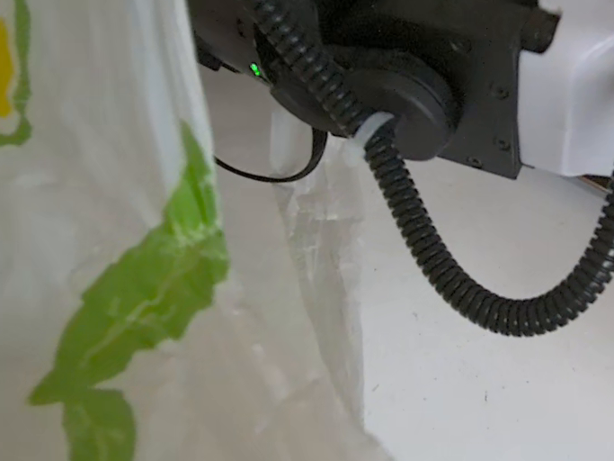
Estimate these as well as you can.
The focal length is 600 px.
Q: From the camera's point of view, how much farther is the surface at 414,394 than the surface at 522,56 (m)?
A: 0.195 m
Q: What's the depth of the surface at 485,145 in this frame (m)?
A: 0.187 m
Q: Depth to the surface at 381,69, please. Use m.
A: 0.180 m
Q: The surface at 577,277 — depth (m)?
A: 0.147 m
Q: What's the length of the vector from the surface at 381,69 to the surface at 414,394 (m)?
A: 0.223 m
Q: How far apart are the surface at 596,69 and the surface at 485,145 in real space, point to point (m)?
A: 0.045 m
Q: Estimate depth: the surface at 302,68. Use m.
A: 0.186 m
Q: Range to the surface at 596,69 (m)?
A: 0.149 m
